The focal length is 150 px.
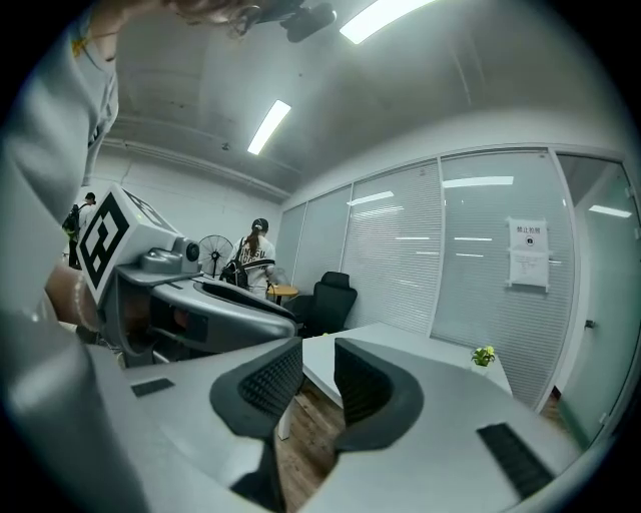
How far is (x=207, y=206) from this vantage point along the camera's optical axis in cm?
246.6

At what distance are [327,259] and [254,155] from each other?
8.273 feet

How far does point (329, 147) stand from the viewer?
234.1 cm

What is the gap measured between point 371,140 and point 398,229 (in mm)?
1391

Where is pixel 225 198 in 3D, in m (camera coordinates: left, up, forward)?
(1.933, 1.224, 2.654)

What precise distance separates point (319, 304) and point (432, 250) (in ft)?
3.95

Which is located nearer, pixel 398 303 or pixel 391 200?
pixel 398 303

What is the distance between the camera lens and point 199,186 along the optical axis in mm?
2320

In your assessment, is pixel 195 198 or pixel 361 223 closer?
pixel 361 223

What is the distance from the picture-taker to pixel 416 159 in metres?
1.22

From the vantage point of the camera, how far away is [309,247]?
2.32m

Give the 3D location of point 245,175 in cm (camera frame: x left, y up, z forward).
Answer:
(136.9, 151.5, 238.1)

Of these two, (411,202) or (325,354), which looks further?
(411,202)

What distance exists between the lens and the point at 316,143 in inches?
91.68

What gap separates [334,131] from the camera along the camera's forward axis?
6.676 ft

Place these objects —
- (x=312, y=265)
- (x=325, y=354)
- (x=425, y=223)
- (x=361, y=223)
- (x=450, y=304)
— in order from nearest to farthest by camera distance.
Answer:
1. (x=325, y=354)
2. (x=450, y=304)
3. (x=425, y=223)
4. (x=361, y=223)
5. (x=312, y=265)

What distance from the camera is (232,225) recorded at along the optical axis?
9.156 feet

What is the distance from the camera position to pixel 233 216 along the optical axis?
2.79m

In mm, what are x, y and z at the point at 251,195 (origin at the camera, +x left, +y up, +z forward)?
(1498, 1368, 2962)

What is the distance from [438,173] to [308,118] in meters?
2.01

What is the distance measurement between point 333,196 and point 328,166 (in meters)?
0.68

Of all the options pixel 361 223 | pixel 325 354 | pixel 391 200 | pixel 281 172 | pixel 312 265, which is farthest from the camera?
pixel 281 172

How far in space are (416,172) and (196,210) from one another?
11.472 ft
